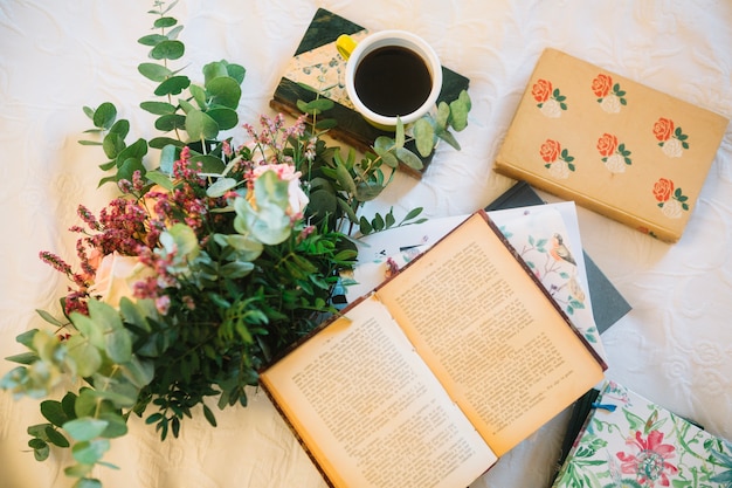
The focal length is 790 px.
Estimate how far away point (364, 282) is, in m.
0.68
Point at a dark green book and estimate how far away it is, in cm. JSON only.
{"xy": [331, 86], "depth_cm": 72.5}
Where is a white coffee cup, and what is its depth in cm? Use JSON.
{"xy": [391, 78], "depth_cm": 68.0}
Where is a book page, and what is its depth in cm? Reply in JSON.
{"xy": [490, 334], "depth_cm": 64.4}
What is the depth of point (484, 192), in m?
0.73
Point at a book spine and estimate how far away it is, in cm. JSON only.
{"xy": [587, 201], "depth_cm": 71.4}
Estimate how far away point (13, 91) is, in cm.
73.0
